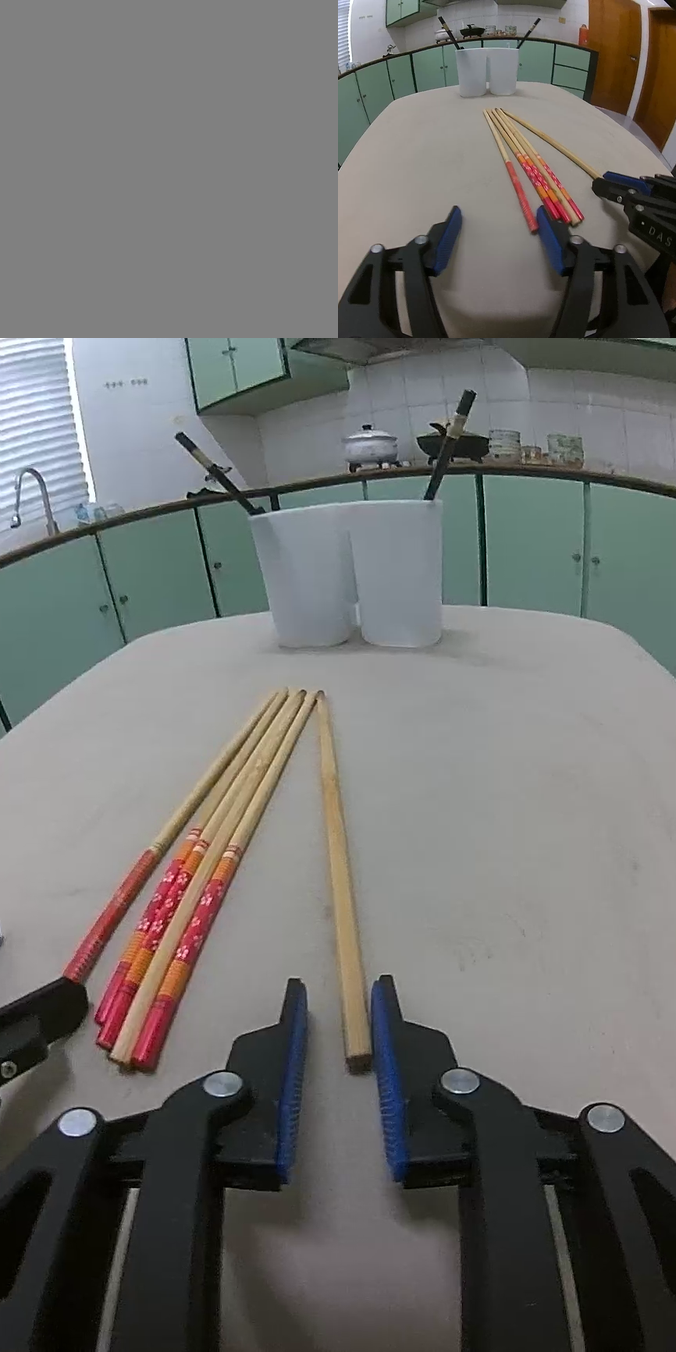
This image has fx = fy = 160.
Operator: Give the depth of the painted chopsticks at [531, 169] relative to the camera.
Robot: 6.3 in
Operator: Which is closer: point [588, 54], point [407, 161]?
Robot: Point [407, 161]
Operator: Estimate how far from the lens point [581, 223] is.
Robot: 4.8 in
